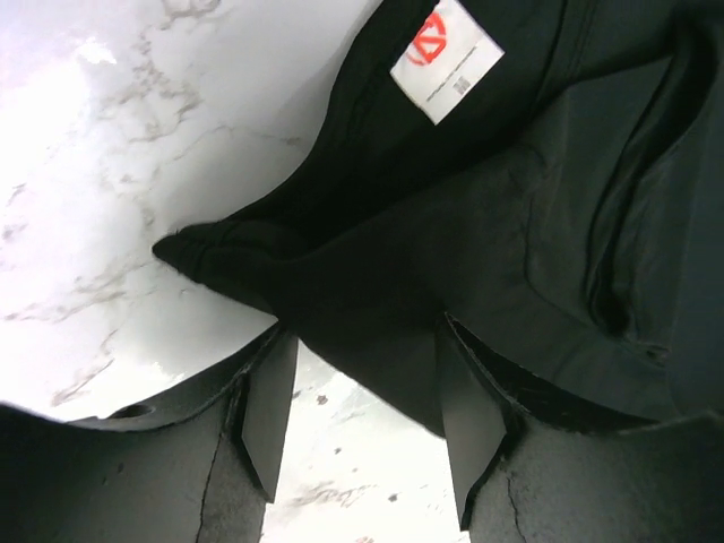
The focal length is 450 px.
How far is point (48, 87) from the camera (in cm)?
10.6
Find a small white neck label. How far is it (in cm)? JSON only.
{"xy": [450, 53], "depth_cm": 13.9}
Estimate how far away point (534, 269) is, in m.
0.18
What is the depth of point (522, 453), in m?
0.07
